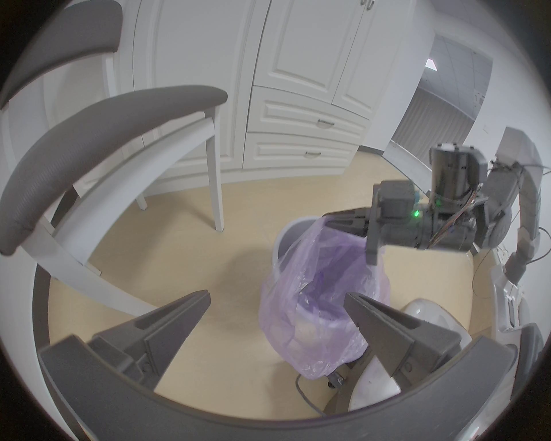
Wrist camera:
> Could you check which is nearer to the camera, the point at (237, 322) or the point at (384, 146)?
the point at (237, 322)
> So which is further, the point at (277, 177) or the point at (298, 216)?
the point at (277, 177)
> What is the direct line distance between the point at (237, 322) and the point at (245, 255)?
21.7 cm
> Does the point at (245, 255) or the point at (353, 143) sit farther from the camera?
the point at (353, 143)
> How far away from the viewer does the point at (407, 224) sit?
14.0 cm
